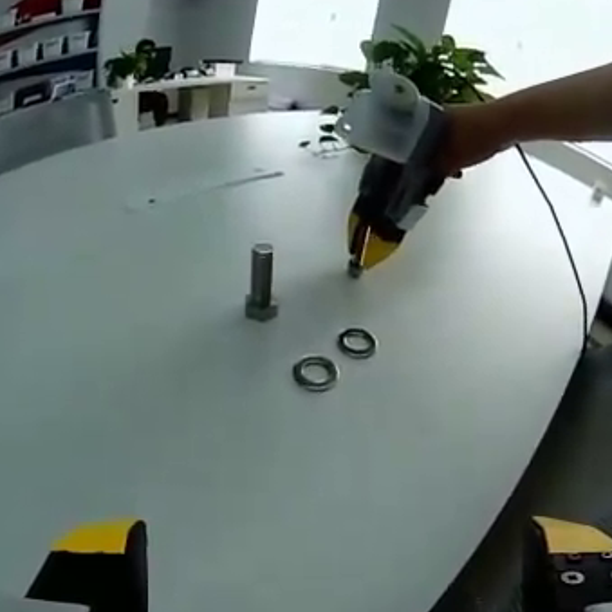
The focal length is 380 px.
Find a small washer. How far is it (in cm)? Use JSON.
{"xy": [309, 361], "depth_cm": 30.8}
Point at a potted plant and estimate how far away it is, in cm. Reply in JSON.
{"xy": [450, 73], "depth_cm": 68.1}
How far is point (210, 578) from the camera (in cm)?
18.0
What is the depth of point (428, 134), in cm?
27.7
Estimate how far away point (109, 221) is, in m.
0.450
